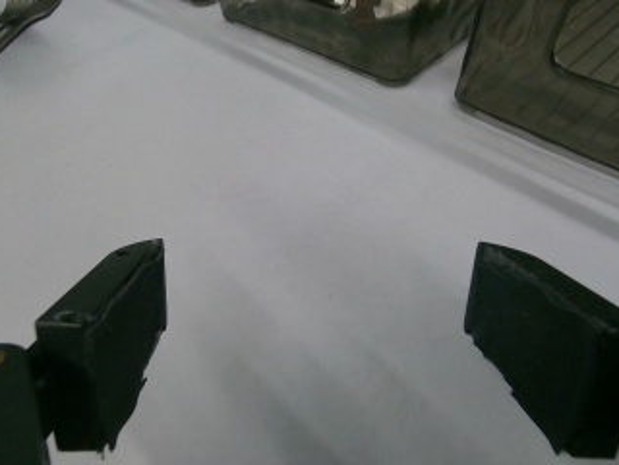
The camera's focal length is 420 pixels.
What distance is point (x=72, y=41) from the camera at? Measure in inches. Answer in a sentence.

The range from the camera to point (x=72, y=41) is 11.1 inches.

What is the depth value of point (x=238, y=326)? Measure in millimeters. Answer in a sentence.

Point (x=238, y=326) sits 138 millimeters from the camera.

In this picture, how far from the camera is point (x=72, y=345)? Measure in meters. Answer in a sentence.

Point (x=72, y=345) has a depth from the camera of 0.059 meters.

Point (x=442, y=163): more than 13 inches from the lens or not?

No

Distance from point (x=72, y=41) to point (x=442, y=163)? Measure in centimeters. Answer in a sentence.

A string stretched from point (x=442, y=163) to point (x=72, y=41) would measure 26.6 centimeters.

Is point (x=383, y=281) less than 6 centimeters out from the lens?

No

